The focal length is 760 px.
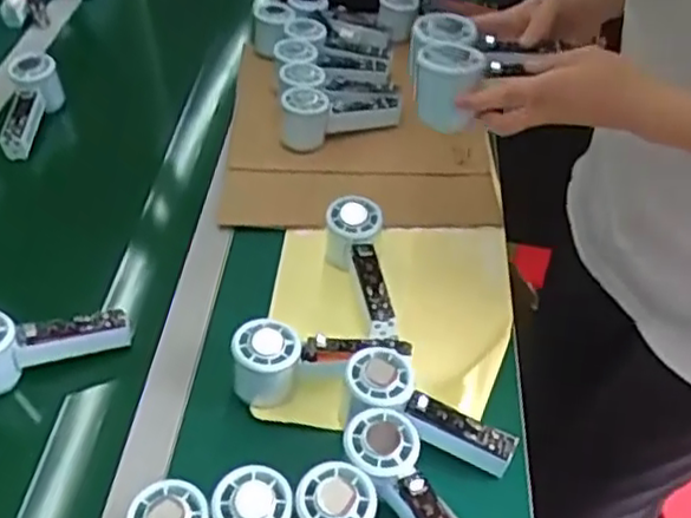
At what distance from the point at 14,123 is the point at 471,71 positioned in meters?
0.56

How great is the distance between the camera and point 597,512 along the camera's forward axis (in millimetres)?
868

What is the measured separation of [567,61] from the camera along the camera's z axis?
2.046 feet

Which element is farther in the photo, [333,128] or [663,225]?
[333,128]

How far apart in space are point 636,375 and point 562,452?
16.9 centimetres

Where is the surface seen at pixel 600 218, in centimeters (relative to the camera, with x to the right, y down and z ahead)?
(26.1, -4.1, 77.6)

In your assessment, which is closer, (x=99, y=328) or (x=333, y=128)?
(x=99, y=328)

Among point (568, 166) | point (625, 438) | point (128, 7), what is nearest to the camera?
point (568, 166)

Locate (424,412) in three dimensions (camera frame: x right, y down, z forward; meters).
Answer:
(0.065, 0.127, 0.623)

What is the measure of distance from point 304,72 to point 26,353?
0.46 metres

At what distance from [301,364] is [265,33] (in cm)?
56.5

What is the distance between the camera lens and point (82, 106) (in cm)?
156.5

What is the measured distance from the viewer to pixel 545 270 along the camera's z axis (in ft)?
4.05

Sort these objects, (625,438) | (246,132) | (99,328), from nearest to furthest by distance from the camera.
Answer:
(99,328)
(246,132)
(625,438)

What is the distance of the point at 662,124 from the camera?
0.60 meters

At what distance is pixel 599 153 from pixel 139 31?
1073 mm

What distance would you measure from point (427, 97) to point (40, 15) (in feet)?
2.44

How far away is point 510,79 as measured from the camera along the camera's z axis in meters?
0.64

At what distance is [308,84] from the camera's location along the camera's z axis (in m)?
0.92

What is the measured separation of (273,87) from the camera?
1003 mm

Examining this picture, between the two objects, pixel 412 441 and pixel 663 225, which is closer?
pixel 412 441

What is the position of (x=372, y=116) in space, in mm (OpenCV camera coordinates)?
(34, -174, 939)

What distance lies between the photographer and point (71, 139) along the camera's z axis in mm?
981
